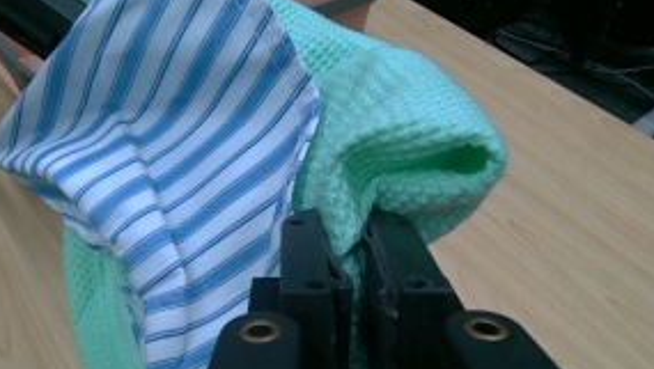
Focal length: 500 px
How far is the surface at (632, 365) from where the picture was taken in cm? Just the number.

28.2

How much is the distance from the surface at (10, 269) to the surface at (416, 147) in cm? Just the number.

27.1

Tell me: the surface at (416, 147) or the surface at (641, 79), which is nearer the camera?

surface at (416, 147)

The surface at (10, 269) or the surface at (400, 122), which one's closer?

surface at (400, 122)

Say the depth of the surface at (359, 317). Answer in cm. Just the number.

8.8

If I'm looking through this camera, how far away is the surface at (8, 12) in cm? Just the number.

14.3

